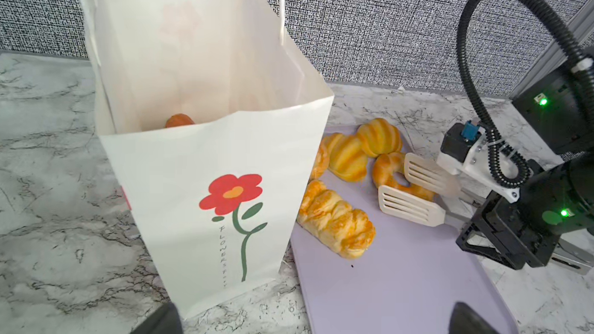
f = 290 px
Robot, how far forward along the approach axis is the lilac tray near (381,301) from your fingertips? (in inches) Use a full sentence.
The remaining forward travel before the fingers are even with the lilac tray near (381,301) is 7 inches.
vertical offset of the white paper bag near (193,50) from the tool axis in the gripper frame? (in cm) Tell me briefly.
Go 4 centimeters up.
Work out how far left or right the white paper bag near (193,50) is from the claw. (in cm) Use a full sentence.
Seen from the wrist camera, the white paper bag near (193,50) is offset from the fingertips by 12 centimeters left.
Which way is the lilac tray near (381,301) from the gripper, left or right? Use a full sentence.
Relative to the gripper, the lilac tray near (381,301) is on the right.
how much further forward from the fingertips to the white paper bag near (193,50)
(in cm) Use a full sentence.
The forward distance from the fingertips along the tool axis to the white paper bag near (193,50) is 26 centimeters.
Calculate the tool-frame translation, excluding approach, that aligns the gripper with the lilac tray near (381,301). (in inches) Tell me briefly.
It's 4 inches right and 9 inches down.
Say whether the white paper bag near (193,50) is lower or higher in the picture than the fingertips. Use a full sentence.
The white paper bag near (193,50) is higher in the picture.
